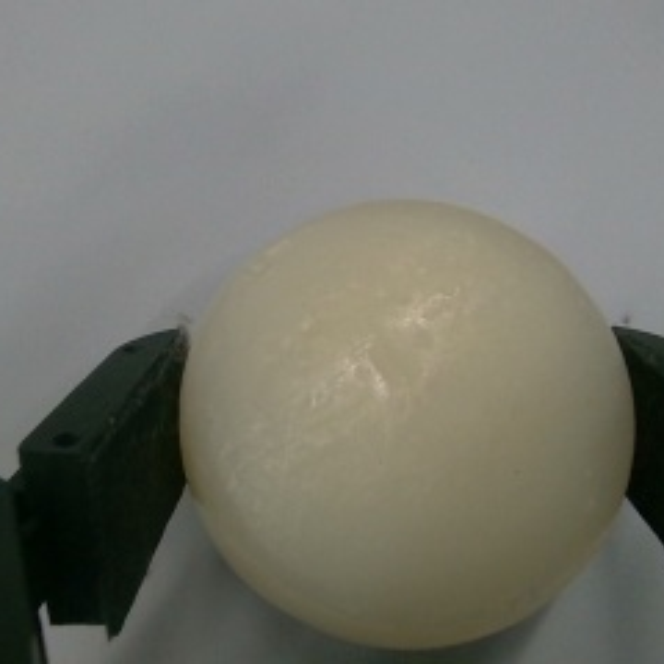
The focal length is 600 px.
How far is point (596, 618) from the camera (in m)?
0.103
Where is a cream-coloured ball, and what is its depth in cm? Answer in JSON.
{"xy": [405, 397], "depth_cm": 7.1}
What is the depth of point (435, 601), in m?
0.068
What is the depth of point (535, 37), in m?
0.156
